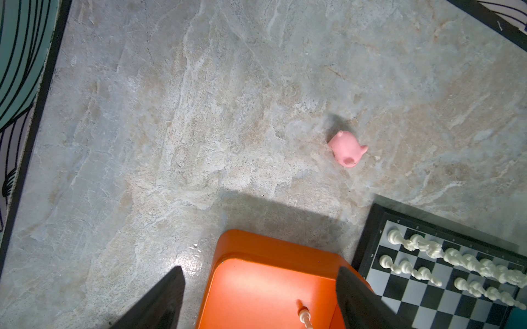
From the camera's view, which side of the pink pig toy, right or left, is farther from the gripper? right
Sliding a ruler held flat across the picture from its top edge downward, which of the white pawn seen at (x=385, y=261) or the pink pig toy does the ruler reach first? the pink pig toy
If you slide a sheet of paper up over the printed photo from its bottom edge, which of the white pawn or the pink pig toy gets hidden first? the white pawn
Which image direction, right or left, takes a centred tool away from the pink pig toy? left
